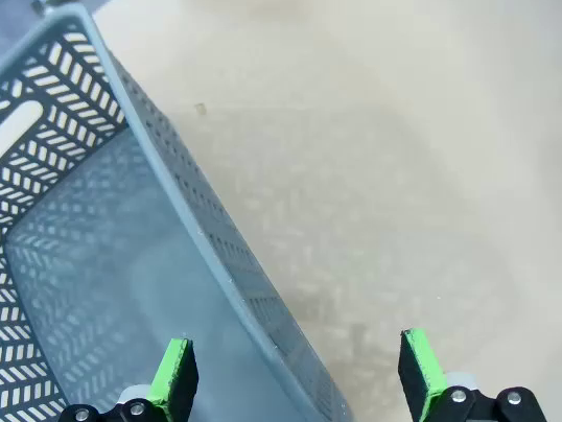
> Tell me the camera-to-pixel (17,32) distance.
Approx. 150.8 cm.
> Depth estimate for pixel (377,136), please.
Approx. 25.7 cm.
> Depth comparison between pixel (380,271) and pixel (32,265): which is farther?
Pixel (32,265).
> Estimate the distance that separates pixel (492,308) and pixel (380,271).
Approx. 8.4 cm.
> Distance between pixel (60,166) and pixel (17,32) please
Approx. 196.2 cm.
